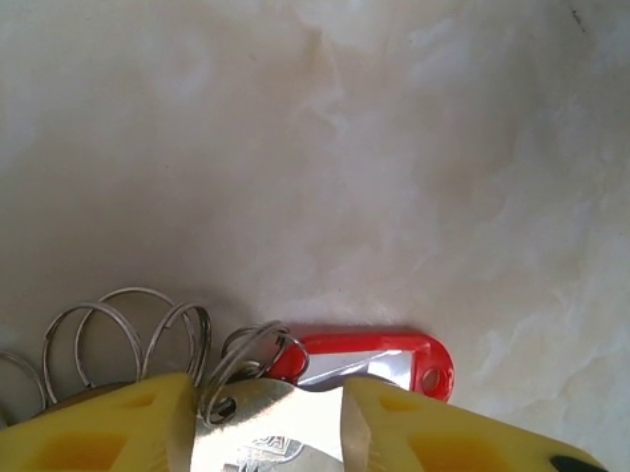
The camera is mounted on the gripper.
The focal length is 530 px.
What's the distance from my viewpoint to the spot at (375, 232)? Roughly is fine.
12 centimetres
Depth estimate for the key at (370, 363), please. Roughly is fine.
12 centimetres
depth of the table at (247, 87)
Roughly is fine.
11 centimetres
